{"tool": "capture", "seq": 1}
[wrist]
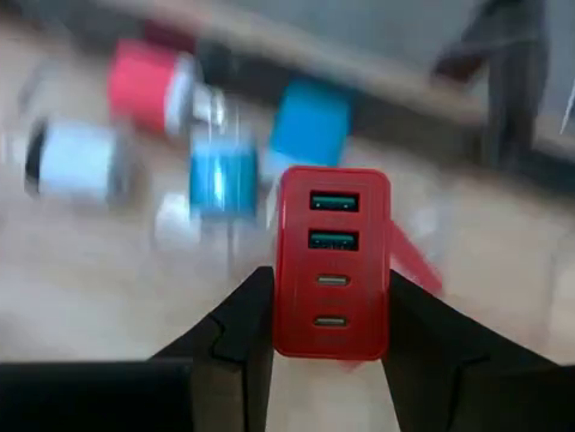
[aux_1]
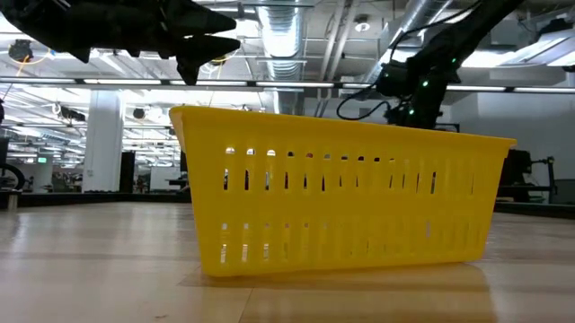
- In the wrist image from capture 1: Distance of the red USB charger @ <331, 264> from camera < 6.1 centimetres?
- nope
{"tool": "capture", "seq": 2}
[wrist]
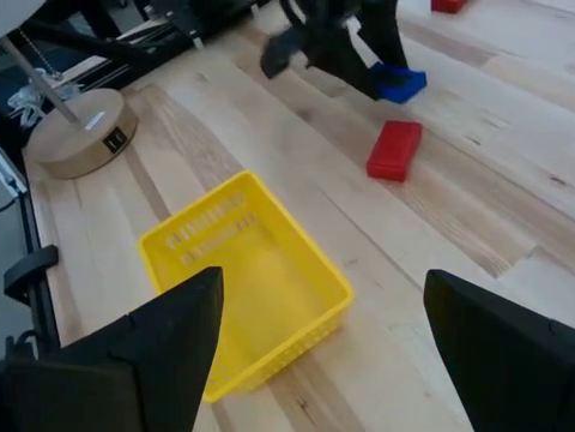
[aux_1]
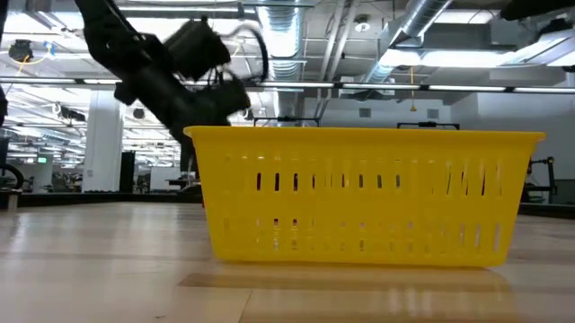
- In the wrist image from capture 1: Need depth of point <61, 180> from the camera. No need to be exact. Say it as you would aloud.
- sixteen centimetres
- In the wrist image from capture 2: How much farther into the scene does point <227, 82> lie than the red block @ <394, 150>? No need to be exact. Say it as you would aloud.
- seventeen centimetres
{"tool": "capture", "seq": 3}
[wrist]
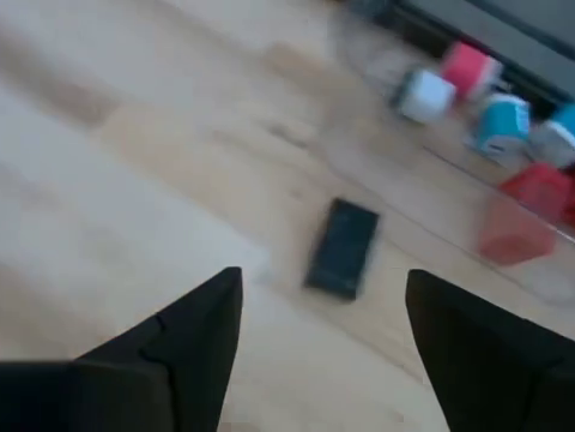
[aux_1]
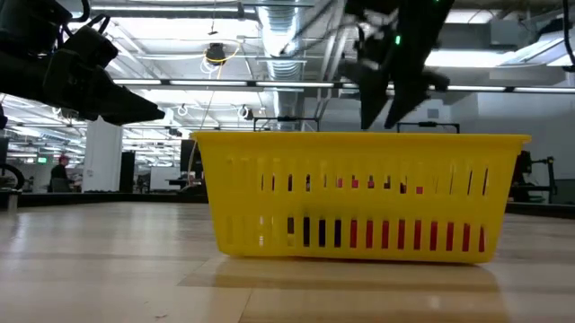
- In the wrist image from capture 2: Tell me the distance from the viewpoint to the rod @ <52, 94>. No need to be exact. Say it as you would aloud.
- forty-eight centimetres
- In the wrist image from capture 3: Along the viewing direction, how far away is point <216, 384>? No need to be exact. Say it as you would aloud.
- eight centimetres
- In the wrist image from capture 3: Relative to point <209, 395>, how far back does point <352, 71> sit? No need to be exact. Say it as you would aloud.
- twenty-five centimetres
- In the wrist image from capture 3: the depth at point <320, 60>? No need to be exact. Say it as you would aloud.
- thirty-two centimetres
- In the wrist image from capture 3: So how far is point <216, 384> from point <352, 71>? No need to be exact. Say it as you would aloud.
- thirty centimetres
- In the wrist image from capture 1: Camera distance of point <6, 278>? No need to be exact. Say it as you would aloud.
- eighteen centimetres
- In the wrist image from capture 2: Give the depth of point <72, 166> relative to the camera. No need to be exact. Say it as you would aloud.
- forty-eight centimetres
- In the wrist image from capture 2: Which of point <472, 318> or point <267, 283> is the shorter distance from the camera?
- point <472, 318>
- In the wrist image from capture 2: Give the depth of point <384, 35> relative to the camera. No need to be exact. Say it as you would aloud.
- thirty-eight centimetres
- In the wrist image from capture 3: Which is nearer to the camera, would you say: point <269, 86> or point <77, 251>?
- point <77, 251>
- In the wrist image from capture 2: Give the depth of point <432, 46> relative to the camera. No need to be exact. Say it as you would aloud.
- forty-six centimetres
